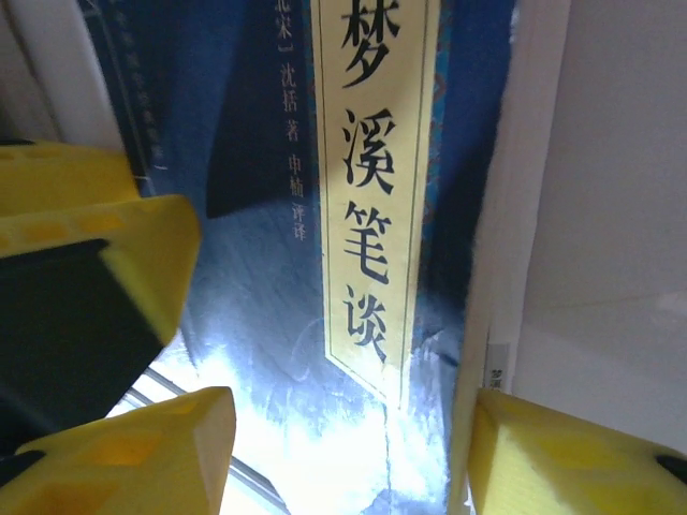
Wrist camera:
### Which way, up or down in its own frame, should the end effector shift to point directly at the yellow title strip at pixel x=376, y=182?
Move up.

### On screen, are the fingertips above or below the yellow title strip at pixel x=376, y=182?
The fingertips appear below the yellow title strip at pixel x=376, y=182 in the picture.

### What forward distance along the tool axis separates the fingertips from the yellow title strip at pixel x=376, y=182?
Estimated 0.5 inches.

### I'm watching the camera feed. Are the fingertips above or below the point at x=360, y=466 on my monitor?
In the picture, the fingertips are above the point at x=360, y=466.

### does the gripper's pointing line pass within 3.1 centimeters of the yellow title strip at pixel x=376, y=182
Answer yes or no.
no

